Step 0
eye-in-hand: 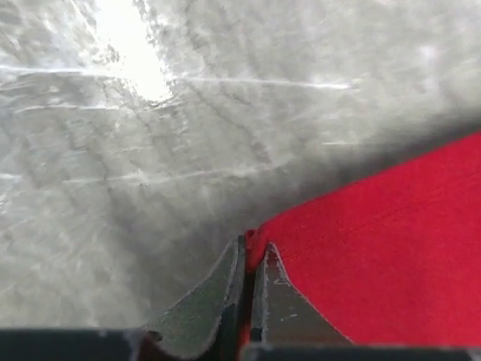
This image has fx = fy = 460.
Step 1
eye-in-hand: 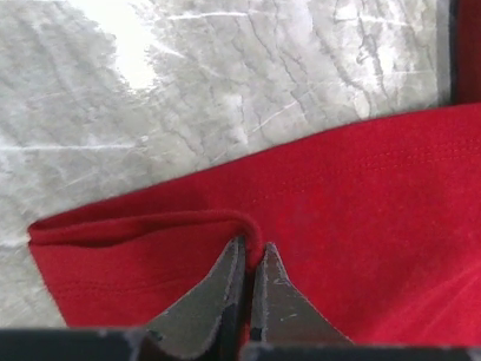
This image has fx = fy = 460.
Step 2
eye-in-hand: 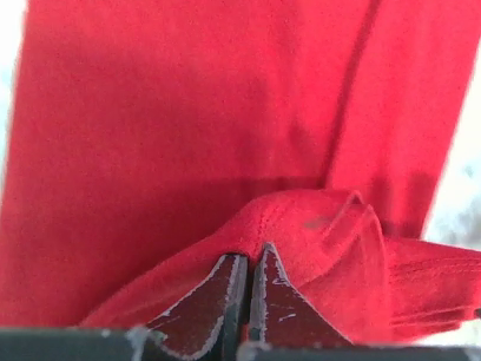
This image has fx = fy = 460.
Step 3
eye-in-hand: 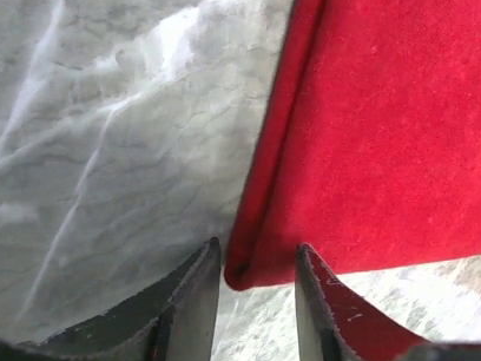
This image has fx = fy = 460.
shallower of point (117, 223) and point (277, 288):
Point (117, 223)
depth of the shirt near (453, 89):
18.6 cm
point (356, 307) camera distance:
9.0 cm
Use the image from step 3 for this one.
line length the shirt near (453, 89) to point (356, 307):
13.2 cm
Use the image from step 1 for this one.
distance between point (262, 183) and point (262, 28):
6.6 cm
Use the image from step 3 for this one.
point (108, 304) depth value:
13.6 cm
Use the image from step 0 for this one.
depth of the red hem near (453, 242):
20.8 cm
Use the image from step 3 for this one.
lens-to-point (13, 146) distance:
10.5 cm
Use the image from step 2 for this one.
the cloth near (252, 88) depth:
22.0 cm
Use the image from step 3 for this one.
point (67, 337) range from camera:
7.4 cm
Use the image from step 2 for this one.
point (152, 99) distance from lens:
19.9 cm
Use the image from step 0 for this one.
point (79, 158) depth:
16.7 cm
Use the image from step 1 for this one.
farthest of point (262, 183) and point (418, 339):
Point (418, 339)
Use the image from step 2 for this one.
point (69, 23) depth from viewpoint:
17.8 cm
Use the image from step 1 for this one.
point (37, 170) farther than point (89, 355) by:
14.6 cm
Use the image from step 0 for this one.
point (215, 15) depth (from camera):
17.3 cm
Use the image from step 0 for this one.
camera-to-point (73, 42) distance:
15.9 cm
